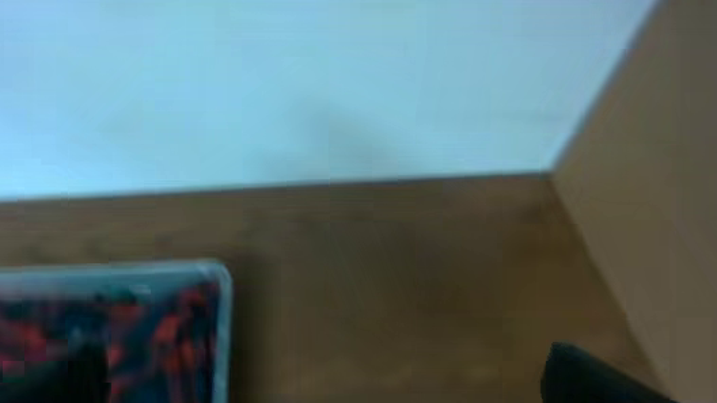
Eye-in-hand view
### What is the distance between the camera and the pale wall at [235, 79], in cm? No need to be exact.
59

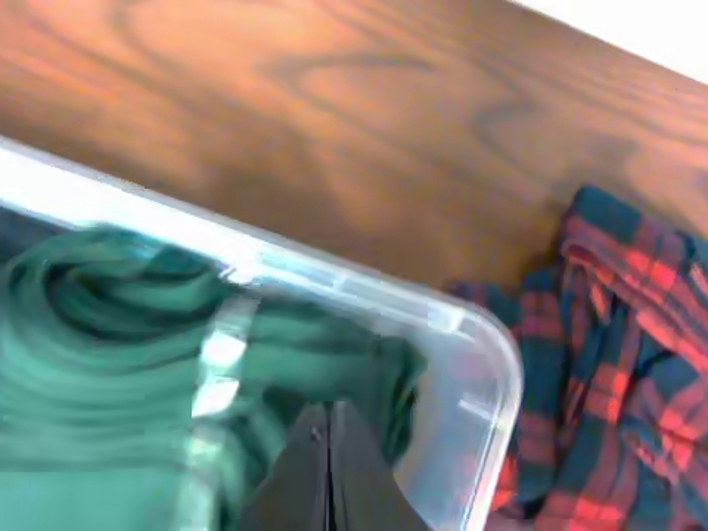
### What is the distance between the camera and the surface at [139, 149], in cm? No need to be exact.
28

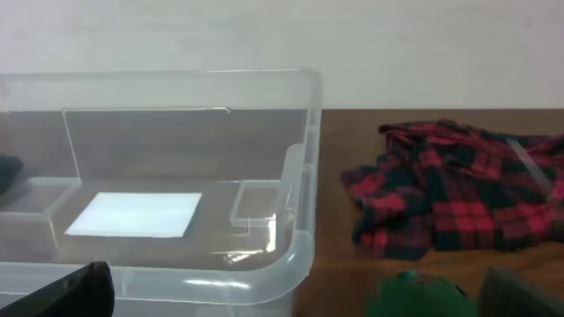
### What is the distance between the camera and the surface at [38, 246], in cm? No need to be exact.
36

